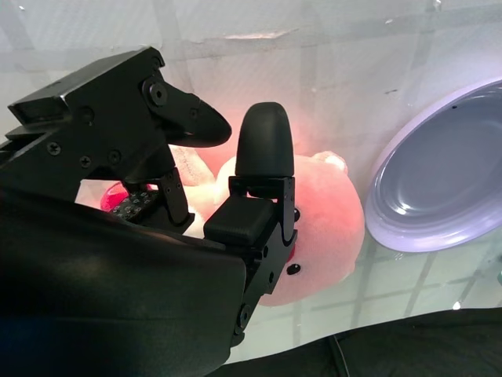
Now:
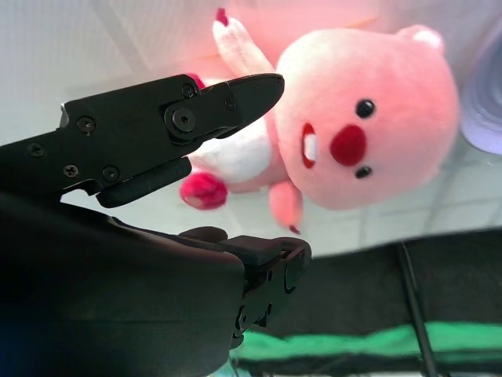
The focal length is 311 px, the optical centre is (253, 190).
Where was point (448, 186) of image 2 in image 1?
[367, 280]
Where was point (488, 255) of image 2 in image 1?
[411, 347]
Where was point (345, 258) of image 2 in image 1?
[281, 363]
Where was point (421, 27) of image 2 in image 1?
[330, 153]
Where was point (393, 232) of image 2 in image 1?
[325, 328]
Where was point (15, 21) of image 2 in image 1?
out of view
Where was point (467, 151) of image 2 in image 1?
[376, 248]
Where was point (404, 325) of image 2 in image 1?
out of view
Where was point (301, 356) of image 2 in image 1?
out of view
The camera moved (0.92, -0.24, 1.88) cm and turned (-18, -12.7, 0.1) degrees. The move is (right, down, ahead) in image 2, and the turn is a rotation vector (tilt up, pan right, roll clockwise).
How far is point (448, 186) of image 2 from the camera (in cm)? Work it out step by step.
Same point in image 1: (367, 280)
Lens distortion: small
With the camera's turn undone = (367, 280) rotated by (18, 12.7, -0.1) degrees = (447, 184)
Shift in y = 184 - 186 = -2 px, too small to triangulate
Depth ≈ 36.0 cm
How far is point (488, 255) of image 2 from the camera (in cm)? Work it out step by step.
Same point in image 1: (411, 347)
Lens distortion: small
With the camera's turn undone = (411, 347) rotated by (18, 12.7, -0.1) degrees = (487, 251)
Shift in y = 251 - 255 = -4 px, too small to triangulate
Depth ≈ 72.2 cm
